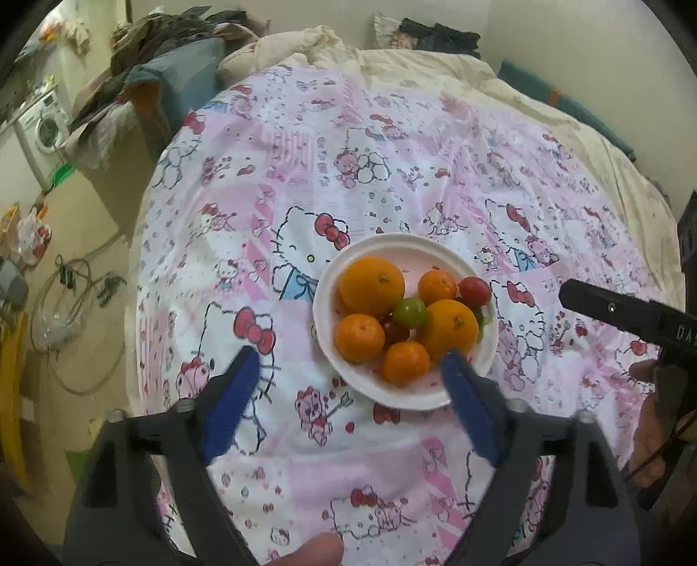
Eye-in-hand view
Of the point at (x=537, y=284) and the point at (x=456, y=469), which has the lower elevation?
The point at (x=456, y=469)
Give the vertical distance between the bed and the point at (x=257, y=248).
0 mm
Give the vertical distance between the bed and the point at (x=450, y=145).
24 mm
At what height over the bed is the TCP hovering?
112 mm
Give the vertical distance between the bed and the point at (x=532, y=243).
21 mm
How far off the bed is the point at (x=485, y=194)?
17 mm
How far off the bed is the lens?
240 mm
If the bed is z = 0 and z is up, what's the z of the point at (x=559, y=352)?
15 mm
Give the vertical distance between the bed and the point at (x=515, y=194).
30 mm
